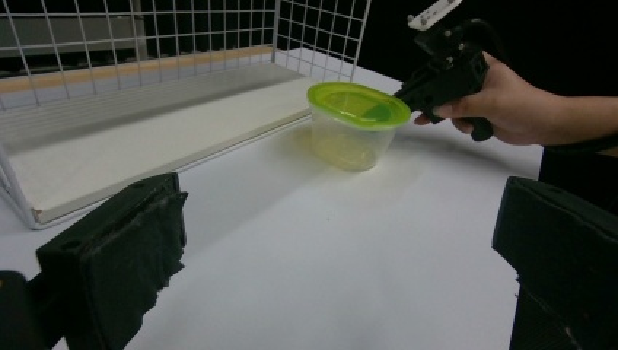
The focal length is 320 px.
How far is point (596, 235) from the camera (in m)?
0.062
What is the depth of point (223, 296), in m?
0.189
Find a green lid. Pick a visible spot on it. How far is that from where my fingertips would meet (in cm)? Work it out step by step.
Where the fingertips would meet: pixel (336, 196), depth ≈ 11.4 cm
Green lid: pixel (354, 104), depth ≈ 36.6 cm
Ahead = object depth - fingertip depth = 36.6 - 11.4 = 25.2 cm
Right of the fingertips ≈ 4.3 cm
Down from the fingertips ≈ -9.0 cm
Distance = sqrt(ahead^2 + right^2 + down^2) = sqrt(25.2^2 + 4.3^2 + (-9.0)^2) = 27.1 cm
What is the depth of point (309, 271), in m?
0.214
